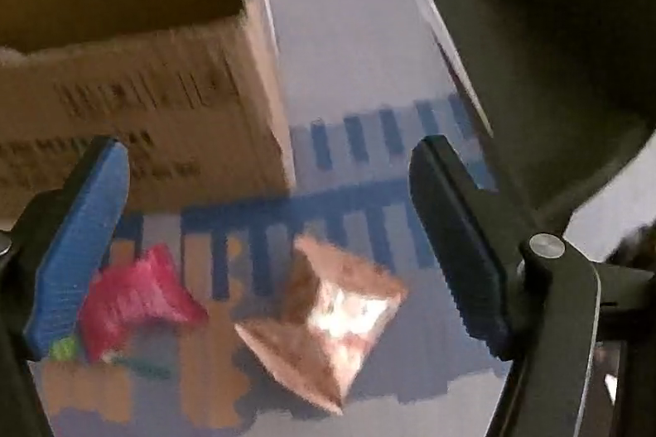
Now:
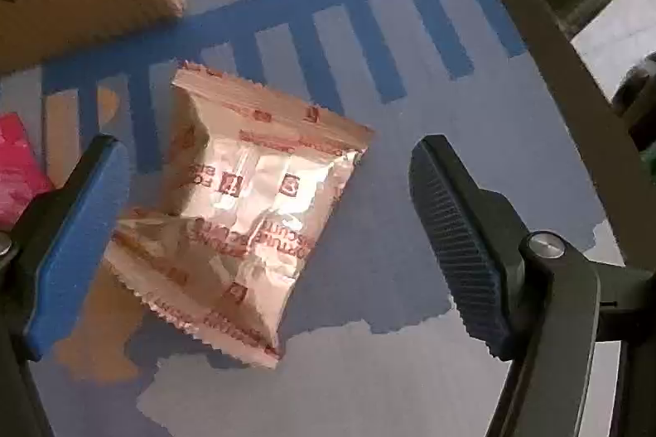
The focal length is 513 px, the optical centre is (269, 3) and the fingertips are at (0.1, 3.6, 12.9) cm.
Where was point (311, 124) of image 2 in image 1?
[376, 277]
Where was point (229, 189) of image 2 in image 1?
[329, 312]
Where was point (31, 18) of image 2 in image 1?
[191, 186]
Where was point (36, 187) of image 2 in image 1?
[181, 299]
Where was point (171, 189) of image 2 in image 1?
[295, 309]
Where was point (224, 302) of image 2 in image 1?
[320, 375]
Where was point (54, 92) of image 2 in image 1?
[191, 233]
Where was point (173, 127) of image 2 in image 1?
[293, 273]
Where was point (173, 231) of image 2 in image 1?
[298, 333]
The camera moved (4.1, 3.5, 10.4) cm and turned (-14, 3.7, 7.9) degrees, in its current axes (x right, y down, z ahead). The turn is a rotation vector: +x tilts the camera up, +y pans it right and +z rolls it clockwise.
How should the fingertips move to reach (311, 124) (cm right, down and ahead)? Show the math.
Same point in image 1: (376, 277)
Lens distortion: too large to triangulate
Estimated depth: about 15.6 cm
Right of the camera = (x - centre x) * depth / focal length = (311 - 269) * 15.6 / 513 = 1.3 cm
Down from the camera = (y - centre y) * depth / focal length = (124 - 3) * 15.6 / 513 = 3.7 cm
From the fingertips = (right, down, depth) - fingertips = (1.3, 3.7, 15.6) - (0.1, 3.6, 12.9) = (1.2, 0.1, 2.7) cm
If I closed now, would that point be between the fingertips? no
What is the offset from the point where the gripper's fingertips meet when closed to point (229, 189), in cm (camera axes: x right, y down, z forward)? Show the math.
Same point in image 1: (329, 312)
Lens distortion: too large to triangulate
Estimated depth: about 13.0 cm
Right of the camera: about -1.1 cm
Down from the camera: about 5.0 cm
From the fingertips = (right, down, depth) - fingertips = (-1.1, 5.0, 13.0) - (0.1, 3.6, 12.9) = (-1.2, 1.4, 0.1) cm
If I closed now, would that point be between the fingertips? maybe
